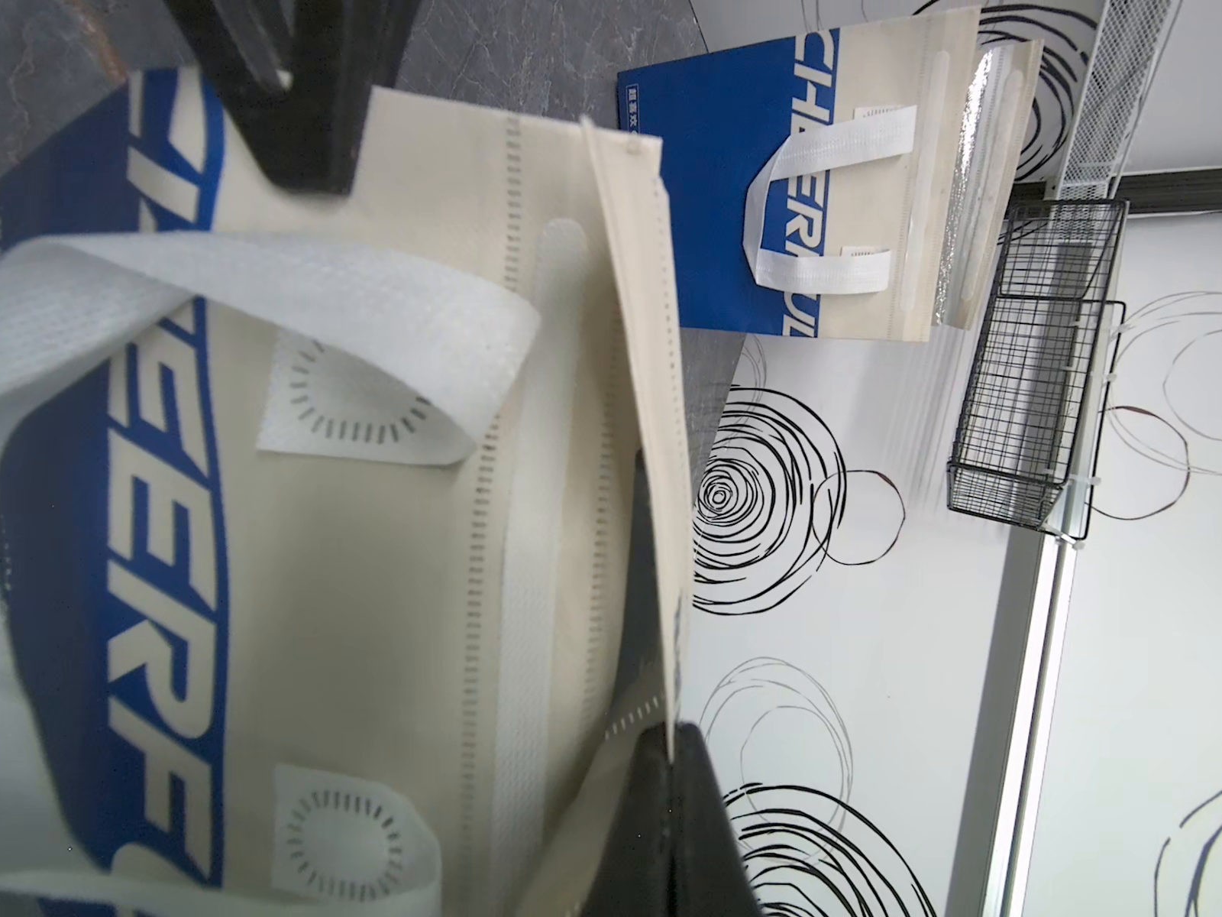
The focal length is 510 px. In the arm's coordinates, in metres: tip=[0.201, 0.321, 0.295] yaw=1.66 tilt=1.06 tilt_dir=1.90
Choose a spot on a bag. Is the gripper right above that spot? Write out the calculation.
Bag: pixel (294, 510)
Going straight down, the gripper lands at: (596, 712)
Offset right in the picture: about -0.025 m
Offset up in the picture: about 0.038 m
Picture right, in the arm's axes = (cos(yaw), sin(yaw)) = (cos(1.66), sin(1.66)) = (-0.089, 0.996)
Picture up, in the arm's axes = (-sin(yaw), cos(yaw)) = (-0.996, -0.089)
Move = offset right * picture right + offset up * picture up = -0.025 * (-0.089, 0.996) + 0.038 * (-0.996, -0.089) = (-0.036, -0.028) m
Goal = tip + move = (0.201, 0.321) + (-0.036, -0.028) = (0.165, 0.293) m
Distance to move = sqrt((-0.036)^2 + (-0.028)^2) = 0.046 m
Lined up (within 0.02 m)? 0.046 >= 0.02, so no
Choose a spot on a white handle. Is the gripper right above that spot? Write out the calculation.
White handle: pixel (854, 141)
Going straight down, the gripper lands at: (596, 712)
Offset right in the picture: about 0.336 m
Offset up in the picture: about 0.181 m
Picture right, in the arm's axes = (cos(yaw), sin(yaw)) = (cos(1.66), sin(1.66)) = (-0.089, 0.996)
Picture up, in the arm's axes = (-sin(yaw), cos(yaw)) = (-0.996, -0.089)
Move = offset right * picture right + offset up * picture up = 0.336 * (-0.089, 0.996) + 0.181 * (-0.996, -0.089) = (-0.210, 0.319) m
Goal = tip + move = (0.201, 0.321) + (-0.210, 0.319) = (-0.009, 0.640) m
Distance to move = sqrt((-0.210)^2 + 0.319^2) = 0.382 m
Lined up (within 0.02 m)? 0.382 >= 0.02, so no
